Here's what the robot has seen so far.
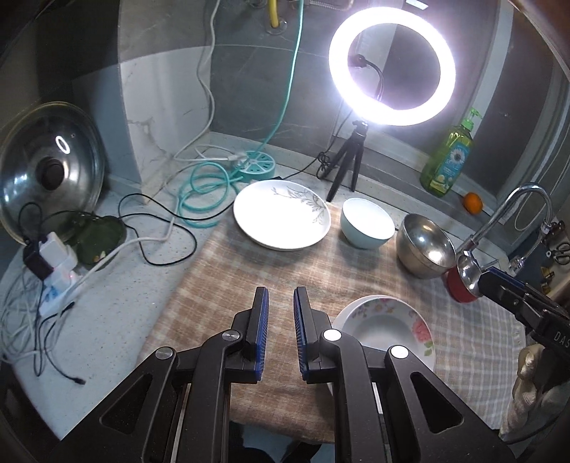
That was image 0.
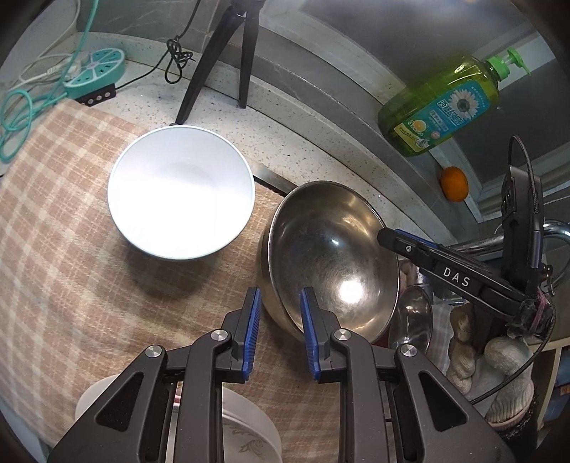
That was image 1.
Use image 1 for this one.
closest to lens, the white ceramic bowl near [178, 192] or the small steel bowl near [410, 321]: white ceramic bowl
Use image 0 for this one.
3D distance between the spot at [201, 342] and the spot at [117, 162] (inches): 17
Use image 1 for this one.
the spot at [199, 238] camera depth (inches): 5
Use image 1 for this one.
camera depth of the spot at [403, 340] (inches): 9
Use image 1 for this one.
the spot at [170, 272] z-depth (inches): 7
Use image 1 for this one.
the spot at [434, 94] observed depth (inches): 7
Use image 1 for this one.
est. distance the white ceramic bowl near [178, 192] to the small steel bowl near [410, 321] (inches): 12
